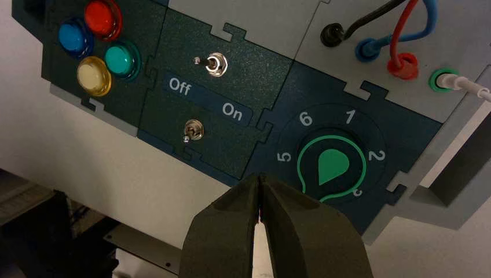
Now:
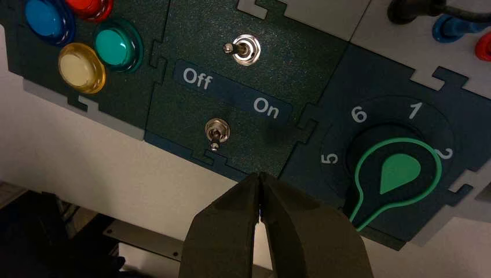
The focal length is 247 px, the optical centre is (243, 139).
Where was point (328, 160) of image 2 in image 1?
[282, 158]
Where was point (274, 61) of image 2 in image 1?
[237, 74]
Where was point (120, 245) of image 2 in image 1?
[118, 251]
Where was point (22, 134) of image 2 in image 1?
[45, 136]
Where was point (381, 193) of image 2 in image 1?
[320, 184]
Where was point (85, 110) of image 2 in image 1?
[93, 110]
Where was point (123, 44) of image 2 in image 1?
[125, 58]
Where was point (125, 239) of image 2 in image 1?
[122, 245]
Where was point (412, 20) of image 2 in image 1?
[339, 44]
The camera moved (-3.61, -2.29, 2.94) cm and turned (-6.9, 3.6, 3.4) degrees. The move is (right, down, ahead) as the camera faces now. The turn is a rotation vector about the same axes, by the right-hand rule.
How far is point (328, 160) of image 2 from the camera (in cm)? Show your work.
In image 1: (282, 158)
Lens distortion: small
Without the rotation = (282, 158) rotated by (6.9, -3.6, -3.4) degrees = (266, 126)
Parallax in x = 266 - 328 = -62 px
Pixels from centre = 266 - 243 = 23 px
Depth = (focal length * move right - pixels from centre * move ahead) / parallax = (247 * (-3.61) - 23 * 2.94) / (-62) = (-891.67 - 67.62) / (-62) = -959.29 / (-62) = 15.5 cm
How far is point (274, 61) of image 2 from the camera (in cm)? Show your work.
In image 1: (237, 74)
Lens distortion: small
Without the rotation = (237, 74) rotated by (6.9, -3.6, -3.4) degrees = (216, 42)
Parallax in x = 216 - 274 = -58 px
Pixels from centre = 216 - 243 = -27 px
Depth = (focal length * move right - pixels from centre * move ahead) / parallax = (247 * (-3.61) - (-27) * 2.94) / (-58) = (-891.67 - (-79.38)) / (-58) = -812.29 / (-58) = 14.0 cm
